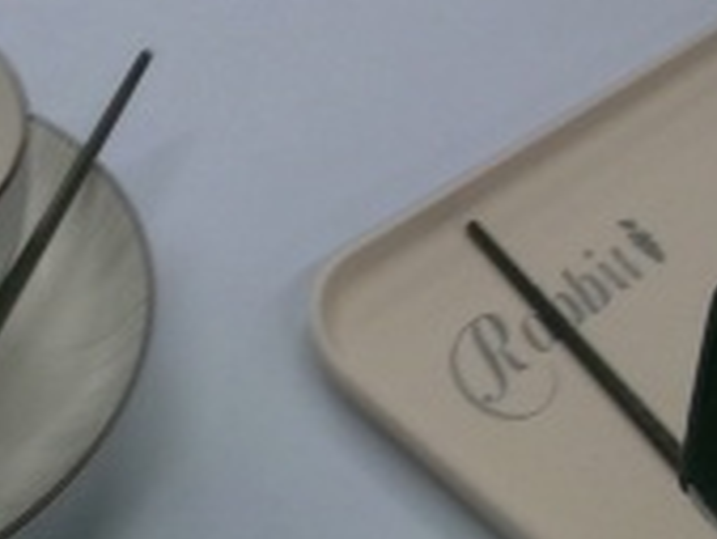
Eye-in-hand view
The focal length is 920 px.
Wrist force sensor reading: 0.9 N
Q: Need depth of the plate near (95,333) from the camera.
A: 233 millimeters.
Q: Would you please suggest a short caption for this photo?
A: Beige tray beside a round dish
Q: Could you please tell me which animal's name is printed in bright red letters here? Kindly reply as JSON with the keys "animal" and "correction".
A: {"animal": "rabbit", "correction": "The letters are dark grey, not bright red."}
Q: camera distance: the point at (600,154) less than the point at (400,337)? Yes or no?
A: No.
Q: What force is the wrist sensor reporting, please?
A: 0.9 N
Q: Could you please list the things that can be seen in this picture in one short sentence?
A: There is a beige tray with lettering, a round saucer-like dish, part of a cup-like item, two thin dark sticks and a dark object at the right edge, over a pale surface.
